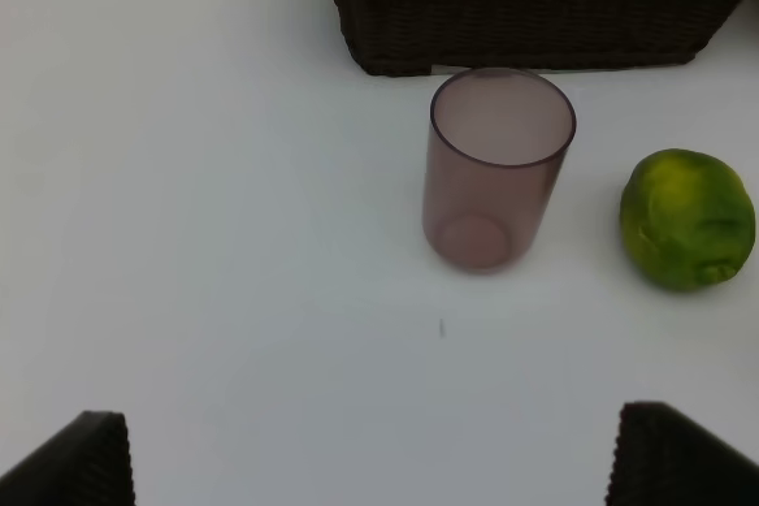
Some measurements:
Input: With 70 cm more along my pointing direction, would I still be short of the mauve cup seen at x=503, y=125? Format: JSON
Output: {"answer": false}
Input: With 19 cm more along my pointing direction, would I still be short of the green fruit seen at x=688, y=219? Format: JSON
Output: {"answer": true}
